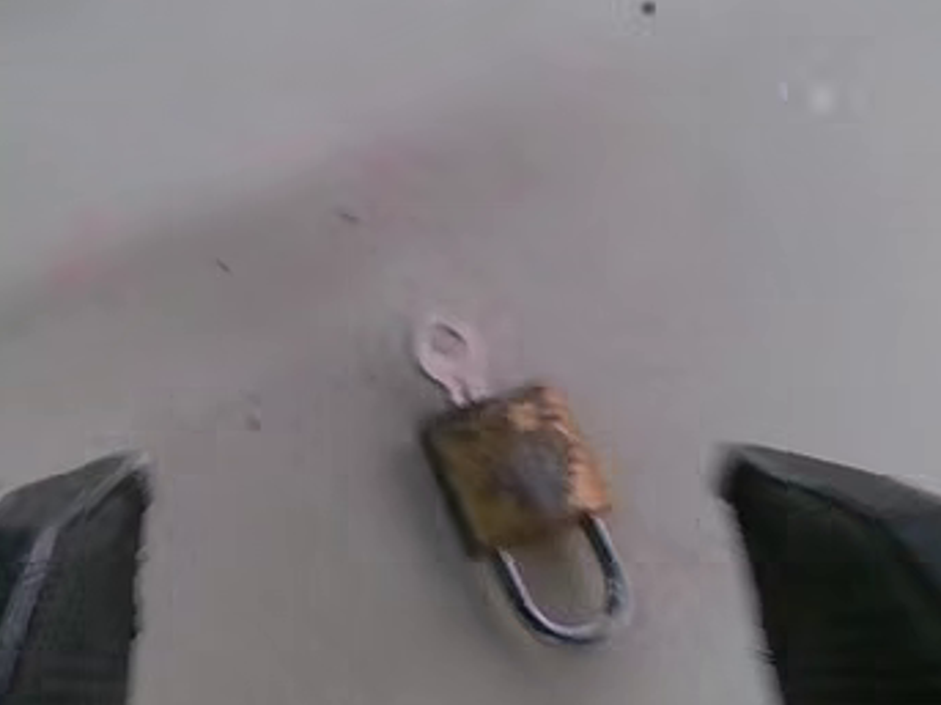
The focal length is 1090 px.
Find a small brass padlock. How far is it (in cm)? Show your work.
Position in the image: (517, 470)
Edges: (452, 321), (591, 643)
Size in pixels = sqrt((591 - 452)**2 + (643 - 321)**2) = 351 px
True size ~ 5.8 cm
Distance from the camera = focal length * true size / size in pixels = 1090 * 5.8 / 351 = 18.0 cm
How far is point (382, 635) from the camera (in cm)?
15.3
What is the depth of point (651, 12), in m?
0.22
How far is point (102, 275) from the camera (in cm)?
17.1
